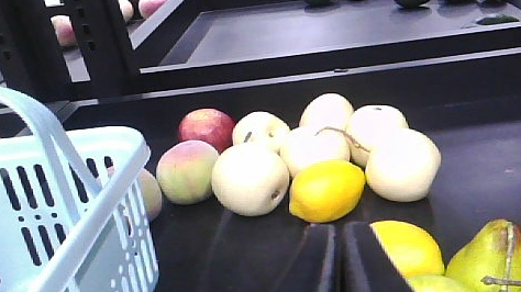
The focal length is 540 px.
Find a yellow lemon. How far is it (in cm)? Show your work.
Position in the image: (328, 191)
Edges: (290, 191), (364, 191)
Apparent span = 364 - 290 = 74 px
Physical span ≈ 8.2 cm
Depth = focal length * physical span / apparent span = 540 * 8.2 / 74 = 59.8 cm
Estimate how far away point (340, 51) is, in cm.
91.0
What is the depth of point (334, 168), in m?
0.590
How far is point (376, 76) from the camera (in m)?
0.814
